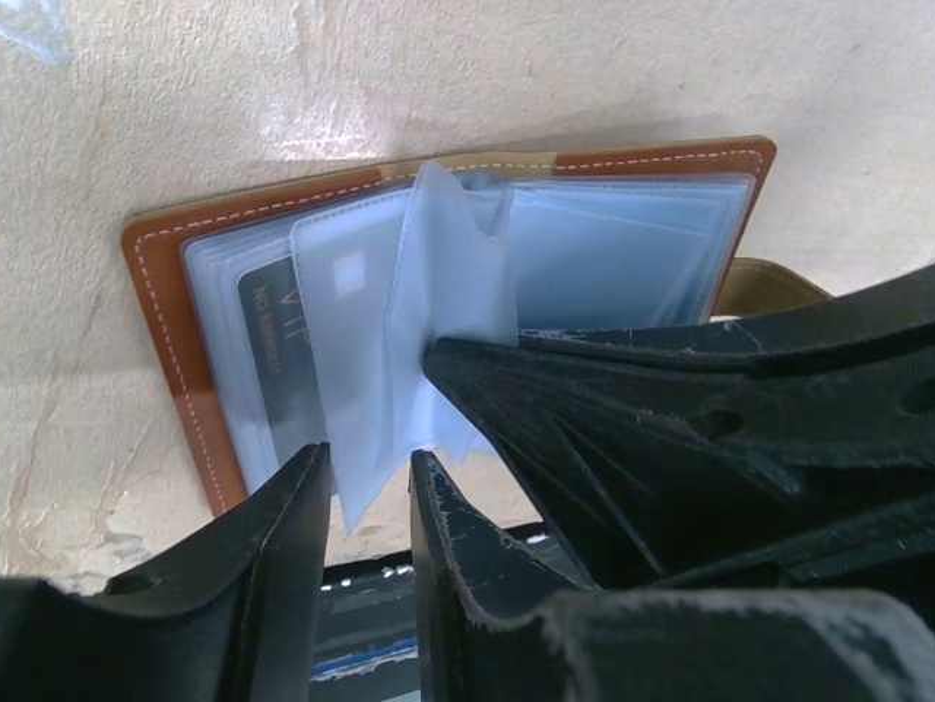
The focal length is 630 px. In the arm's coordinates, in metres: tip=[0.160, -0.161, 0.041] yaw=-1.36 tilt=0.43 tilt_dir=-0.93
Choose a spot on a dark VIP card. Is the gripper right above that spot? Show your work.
Dark VIP card: pixel (271, 299)
Spot straight below the gripper: (336, 395)
Gap right in the picture: about -0.014 m
Gap up in the picture: about 0.033 m
Picture right, in the arm's axes = (cos(yaw), sin(yaw)) = (cos(-1.36), sin(-1.36)) = (0.209, -0.978)
Picture up, in the arm's axes = (-sin(yaw), cos(yaw)) = (0.978, 0.209)
Move = gap right * picture right + gap up * picture up = -0.014 * (0.209, -0.978) + 0.033 * (0.978, 0.209) = (0.029, 0.021) m
New position = tip + move = (0.160, -0.161) + (0.029, 0.021) = (0.189, -0.140) m
Distance to move = sqrt(0.029^2 + 0.021^2) = 0.036 m
Lined up (within 0.02 m)? 0.036 >= 0.02, so no
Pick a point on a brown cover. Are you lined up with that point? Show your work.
Brown cover: pixel (154, 234)
Spot straight below the gripper: (336, 395)
Gap right in the picture: about -0.035 m
Gap up in the picture: about 0.050 m
Picture right, in the arm's axes = (cos(yaw), sin(yaw)) = (cos(-1.36), sin(-1.36)) = (0.209, -0.978)
Picture up, in the arm's axes = (-sin(yaw), cos(yaw)) = (0.978, 0.209)
Move = gap right * picture right + gap up * picture up = -0.035 * (0.209, -0.978) + 0.050 * (0.978, 0.209) = (0.042, 0.045) m
New position = tip + move = (0.160, -0.161) + (0.042, 0.045) = (0.202, -0.116) m
Distance to move = sqrt(0.042^2 + 0.045^2) = 0.062 m
Lined up (within 0.02 m)? 0.062 >= 0.02, so no
